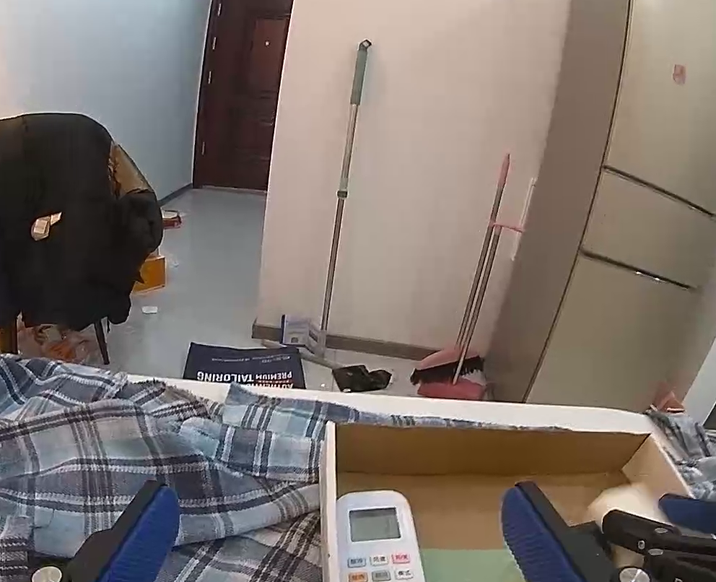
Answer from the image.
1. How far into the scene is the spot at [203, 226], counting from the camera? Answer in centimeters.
302.9 cm.
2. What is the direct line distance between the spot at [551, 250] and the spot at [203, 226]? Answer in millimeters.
I get 2436 mm.
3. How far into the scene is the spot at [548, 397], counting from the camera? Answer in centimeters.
130.1 cm or so.
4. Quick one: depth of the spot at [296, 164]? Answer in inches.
It's 59.4 in away.
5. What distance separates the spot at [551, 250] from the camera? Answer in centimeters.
Depth: 131.9 cm.
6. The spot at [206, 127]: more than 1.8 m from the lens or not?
Yep
